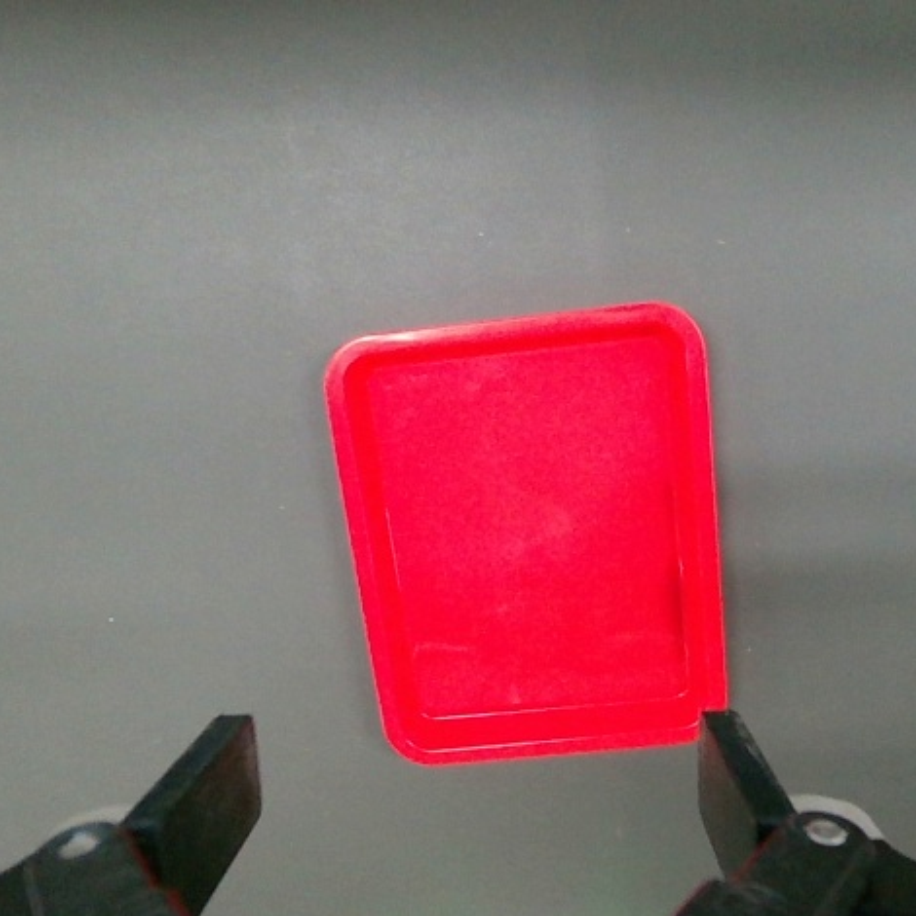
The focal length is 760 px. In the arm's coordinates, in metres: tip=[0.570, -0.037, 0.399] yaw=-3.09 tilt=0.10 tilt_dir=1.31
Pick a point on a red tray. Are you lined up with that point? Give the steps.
Red tray: pixel (525, 458)
Going straight down, the gripper lands at: (531, 459)
Offset right in the picture ≈ -0.005 m
Offset up in the picture ≈ 0.001 m
Picture right, in the arm's axes = (cos(yaw), sin(yaw)) = (cos(-3.09), sin(-3.09)) = (-0.999, -0.052)
Picture up, in the arm's axes = (-sin(yaw), cos(yaw)) = (0.052, -0.999)
Move = offset right × picture right + offset up × picture up = -0.005 × (-0.999, -0.052) + 0.001 × (0.052, -0.999) = (0.005, -0.001) m
New position = tip + move = (0.570, -0.037) + (0.005, -0.001) = (0.575, -0.038) m
Distance to move = √(0.005² + (-0.001)²) = 0.005 m
Lined up (within 0.02 m)? 0.005 < 0.02, so yes
